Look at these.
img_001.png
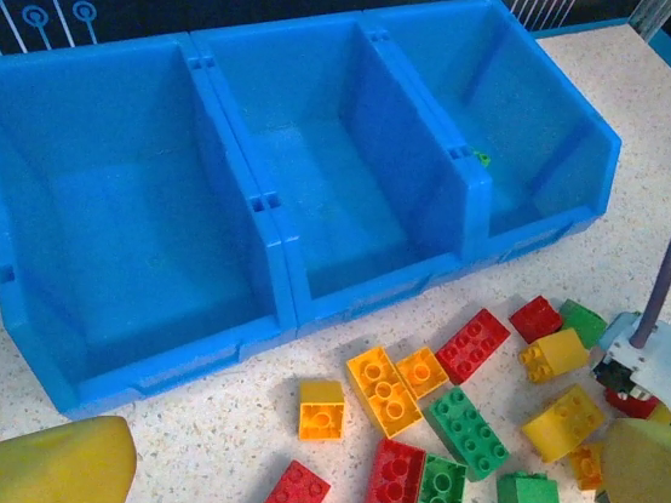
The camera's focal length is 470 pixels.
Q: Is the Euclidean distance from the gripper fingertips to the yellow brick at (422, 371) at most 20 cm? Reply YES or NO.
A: NO
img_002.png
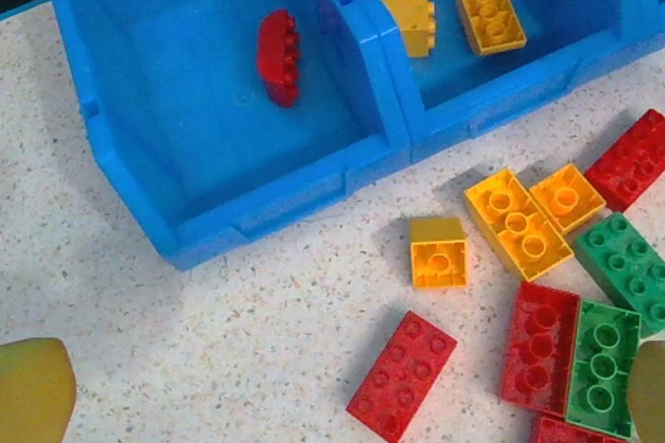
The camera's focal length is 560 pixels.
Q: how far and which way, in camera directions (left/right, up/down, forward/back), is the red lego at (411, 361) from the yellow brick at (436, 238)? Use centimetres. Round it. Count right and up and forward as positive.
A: [-2, -6, -2]
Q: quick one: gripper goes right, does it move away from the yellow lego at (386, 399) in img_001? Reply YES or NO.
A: NO
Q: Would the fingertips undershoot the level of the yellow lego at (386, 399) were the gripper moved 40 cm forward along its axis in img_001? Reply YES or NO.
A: NO
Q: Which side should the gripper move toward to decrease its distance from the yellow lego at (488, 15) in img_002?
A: right
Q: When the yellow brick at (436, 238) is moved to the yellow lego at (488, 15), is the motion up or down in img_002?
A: up
